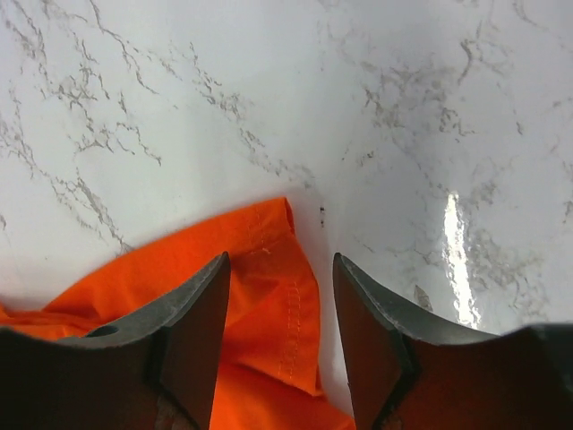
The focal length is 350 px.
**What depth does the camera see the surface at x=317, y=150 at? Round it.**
0.15 m

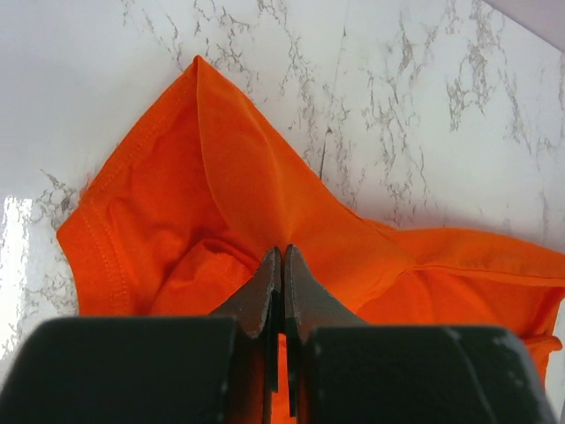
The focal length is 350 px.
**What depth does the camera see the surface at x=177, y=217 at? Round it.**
0.25 m

